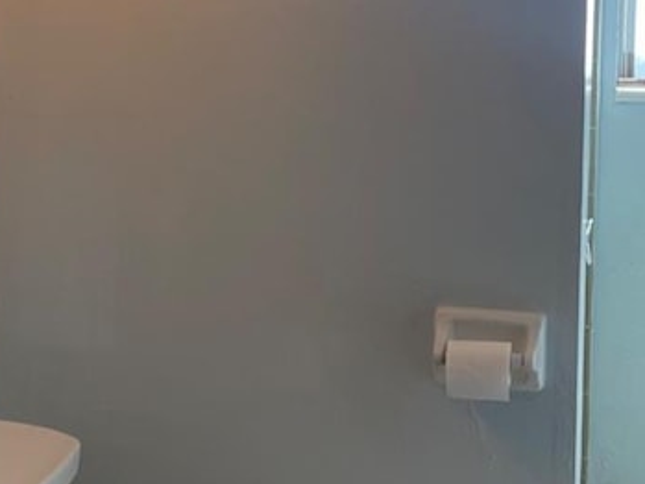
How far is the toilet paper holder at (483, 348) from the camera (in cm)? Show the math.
Edge pixels: (432, 353), (546, 353)
Physical size ≈ 18.4 cm
Size in pixels = 546 − 432 = 114 px
Focal length ≈ 1510 px
Depth = focal length × physical size ÷ size in pixels = 1510 × 18.4 ÷ 114 = 243.7 cm
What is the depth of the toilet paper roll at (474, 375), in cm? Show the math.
Edge pixels: (443, 371), (512, 371)
Physical size ≈ 10.8 cm
Size in pixels = 512 − 443 = 69 px
Depth = focal length × physical size ÷ size in pixels = 1510 × 10.8 ÷ 69 = 236.3 cm
